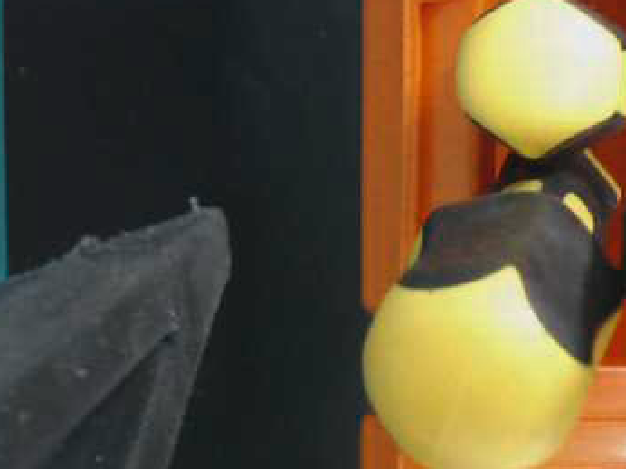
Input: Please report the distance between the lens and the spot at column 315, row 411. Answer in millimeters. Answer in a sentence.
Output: The range from the camera to the spot at column 315, row 411 is 473 mm.
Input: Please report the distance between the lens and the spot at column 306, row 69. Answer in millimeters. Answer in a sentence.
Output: The range from the camera to the spot at column 306, row 69 is 440 mm.
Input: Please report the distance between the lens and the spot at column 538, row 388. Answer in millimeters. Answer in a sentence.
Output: The range from the camera to the spot at column 538, row 388 is 133 mm.
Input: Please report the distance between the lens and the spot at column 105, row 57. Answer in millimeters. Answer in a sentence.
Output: The range from the camera to the spot at column 105, row 57 is 345 mm.
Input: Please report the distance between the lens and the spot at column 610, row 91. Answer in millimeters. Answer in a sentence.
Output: The range from the camera to the spot at column 610, row 91 is 168 mm.
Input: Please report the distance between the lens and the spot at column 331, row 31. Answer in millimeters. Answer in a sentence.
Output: The range from the camera to the spot at column 331, row 31 is 453 mm.
